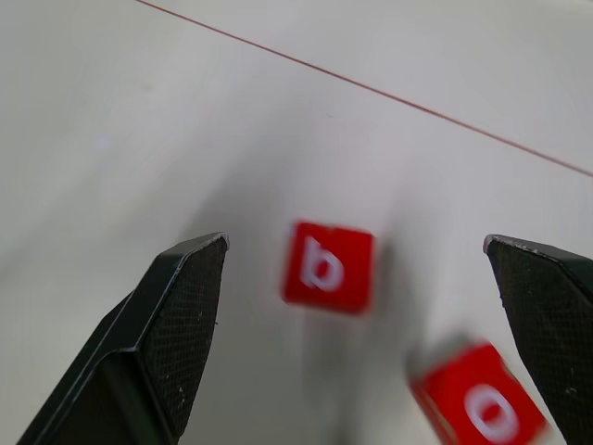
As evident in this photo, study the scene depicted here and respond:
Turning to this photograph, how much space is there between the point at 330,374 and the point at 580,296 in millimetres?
86

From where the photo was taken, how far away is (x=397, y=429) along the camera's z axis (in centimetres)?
12.4

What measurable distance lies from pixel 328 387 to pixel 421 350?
0.04 m

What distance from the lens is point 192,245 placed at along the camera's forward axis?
0.301 ft

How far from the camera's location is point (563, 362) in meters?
0.07

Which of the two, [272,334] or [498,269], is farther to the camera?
[272,334]

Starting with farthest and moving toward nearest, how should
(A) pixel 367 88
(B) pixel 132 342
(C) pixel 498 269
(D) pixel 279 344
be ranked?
(A) pixel 367 88 > (D) pixel 279 344 > (C) pixel 498 269 > (B) pixel 132 342

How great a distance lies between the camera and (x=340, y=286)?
136mm

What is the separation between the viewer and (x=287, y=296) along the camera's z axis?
137mm

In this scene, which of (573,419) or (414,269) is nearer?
(573,419)

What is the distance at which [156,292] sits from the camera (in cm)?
6.7

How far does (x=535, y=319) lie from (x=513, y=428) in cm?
5.7

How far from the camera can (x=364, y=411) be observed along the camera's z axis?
127 mm

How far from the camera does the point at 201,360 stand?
0.264 feet

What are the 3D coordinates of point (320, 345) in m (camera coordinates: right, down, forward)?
(0.011, 0.045, 0.135)

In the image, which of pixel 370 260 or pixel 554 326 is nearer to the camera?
pixel 554 326

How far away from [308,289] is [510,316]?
0.07 m

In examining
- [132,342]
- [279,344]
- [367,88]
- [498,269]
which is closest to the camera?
[132,342]

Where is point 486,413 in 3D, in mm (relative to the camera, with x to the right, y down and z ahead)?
(63, 61, 116)

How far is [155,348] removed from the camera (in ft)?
0.20

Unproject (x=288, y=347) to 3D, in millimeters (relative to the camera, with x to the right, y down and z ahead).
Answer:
(-1, 45, 132)

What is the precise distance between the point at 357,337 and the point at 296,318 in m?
0.02
